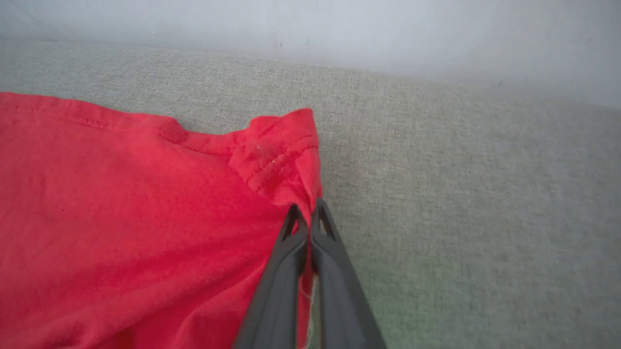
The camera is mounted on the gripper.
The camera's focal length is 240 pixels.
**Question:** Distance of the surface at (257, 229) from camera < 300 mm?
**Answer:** Yes.

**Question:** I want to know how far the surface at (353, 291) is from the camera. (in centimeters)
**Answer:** Close to 6.1 cm.

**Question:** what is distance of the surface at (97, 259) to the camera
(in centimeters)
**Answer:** Roughly 11.3 cm.

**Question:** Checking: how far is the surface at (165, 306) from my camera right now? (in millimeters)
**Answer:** 104 mm or so.

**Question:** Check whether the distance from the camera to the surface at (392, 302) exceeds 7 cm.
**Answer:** Yes.

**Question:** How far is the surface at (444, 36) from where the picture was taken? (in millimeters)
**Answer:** Estimated at 253 mm.

